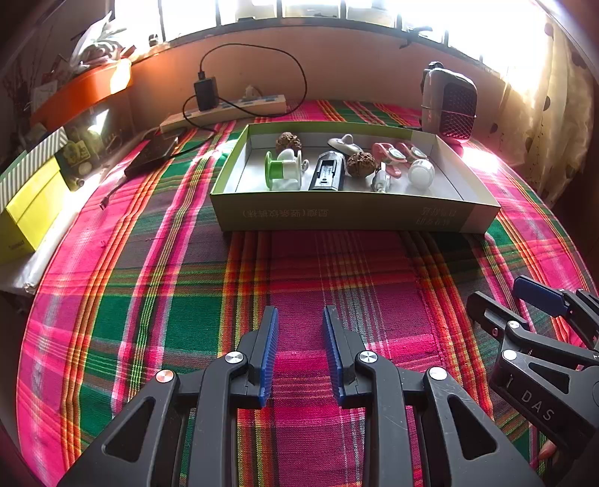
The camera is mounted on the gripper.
Question: Compute the depth difference, the spot at pixel (285, 182) minus the spot at pixel (157, 261).
Answer: Something like 2.0 inches.

Question: Give me the depth of the spot at pixel (216, 176).
Answer: Somewhere near 9.0 inches.

Question: Say whether the spot at pixel (154, 143) sits closer to the lens than the spot at pixel (460, 259) does. True or false?
Answer: False

Question: please estimate depth for the spot at pixel (429, 230)
Answer: 6.6 inches from the camera.

Question: what depth is the spot at pixel (462, 153) at
Answer: Estimated at 11.5 inches.

Question: How far would I have to move to get from the spot at pixel (285, 182) to the spot at pixel (157, 261) in a straight line?
Answer: About 5.2 inches apart.

Question: Straight-line distance, the spot at pixel (216, 176) to the spot at pixel (460, 259)?
Answer: It comes to 9.7 inches.

